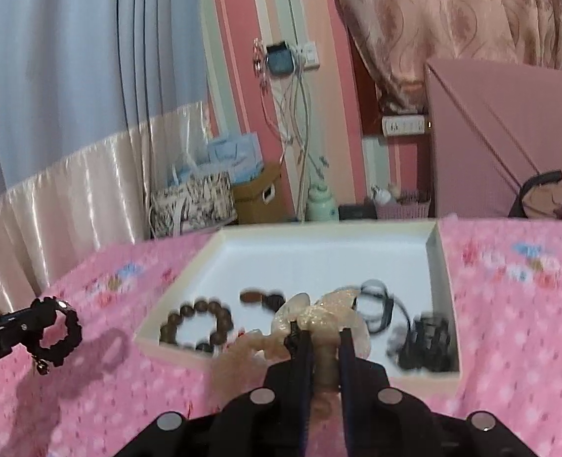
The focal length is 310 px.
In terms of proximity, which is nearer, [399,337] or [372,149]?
[399,337]

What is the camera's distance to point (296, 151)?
1.096 metres

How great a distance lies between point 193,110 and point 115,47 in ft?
1.768

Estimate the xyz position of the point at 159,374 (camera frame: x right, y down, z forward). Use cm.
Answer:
(-13.7, 15.3, 28.7)

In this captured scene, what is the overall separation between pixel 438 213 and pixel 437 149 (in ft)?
0.680

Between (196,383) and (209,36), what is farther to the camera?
(209,36)

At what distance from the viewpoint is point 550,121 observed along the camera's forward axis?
65.8 cm

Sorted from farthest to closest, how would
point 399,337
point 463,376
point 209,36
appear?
point 209,36 > point 399,337 > point 463,376

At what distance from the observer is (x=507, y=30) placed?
2.062 feet

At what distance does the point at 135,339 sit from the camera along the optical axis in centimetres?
29.5

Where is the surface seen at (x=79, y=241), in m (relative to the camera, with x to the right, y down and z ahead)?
(-0.499, 0.019, 0.631)

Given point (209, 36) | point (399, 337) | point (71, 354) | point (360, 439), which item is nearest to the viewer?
point (360, 439)

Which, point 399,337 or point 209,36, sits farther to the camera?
point 209,36

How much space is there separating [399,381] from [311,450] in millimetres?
87

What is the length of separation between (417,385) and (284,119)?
1.005 meters

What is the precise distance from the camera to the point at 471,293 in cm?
27.3

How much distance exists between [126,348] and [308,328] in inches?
12.63

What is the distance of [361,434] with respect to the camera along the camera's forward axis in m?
0.057

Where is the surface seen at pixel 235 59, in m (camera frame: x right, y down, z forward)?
(-0.183, -0.616, 0.985)

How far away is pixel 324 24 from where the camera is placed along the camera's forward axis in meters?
0.847

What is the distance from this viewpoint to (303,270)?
394mm

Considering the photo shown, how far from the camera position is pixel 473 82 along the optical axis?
72.7 centimetres

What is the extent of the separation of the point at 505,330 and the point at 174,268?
0.464 metres
